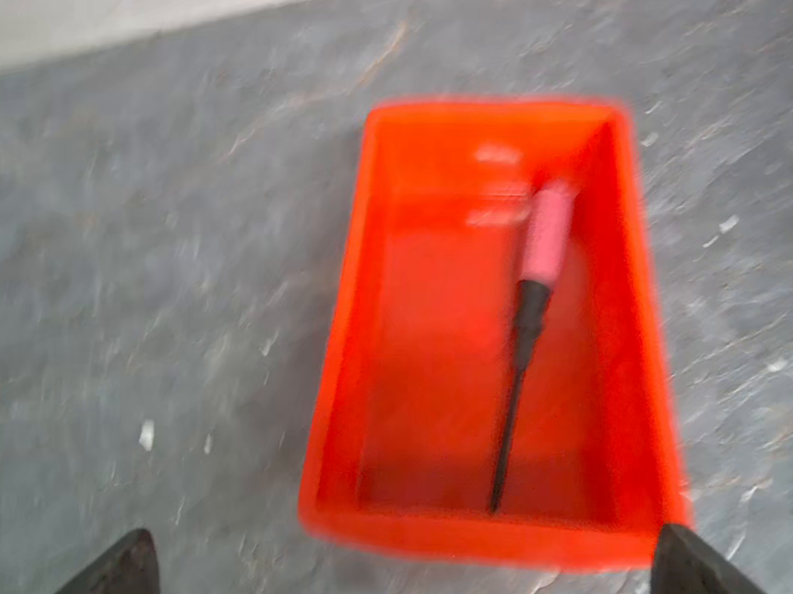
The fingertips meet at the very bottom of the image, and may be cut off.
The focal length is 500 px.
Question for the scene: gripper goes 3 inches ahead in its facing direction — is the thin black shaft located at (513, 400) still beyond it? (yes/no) Yes
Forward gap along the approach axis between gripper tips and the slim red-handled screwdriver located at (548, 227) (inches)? Approx. 7.3 inches.
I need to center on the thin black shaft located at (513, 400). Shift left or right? Right for the thin black shaft located at (513, 400).
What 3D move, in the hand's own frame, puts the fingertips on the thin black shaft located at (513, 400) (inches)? Move the gripper 2.2 inches right, 2.7 inches down and 5.2 inches forward.
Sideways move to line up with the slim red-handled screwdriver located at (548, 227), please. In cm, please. Maybe 7.8 centimeters right.
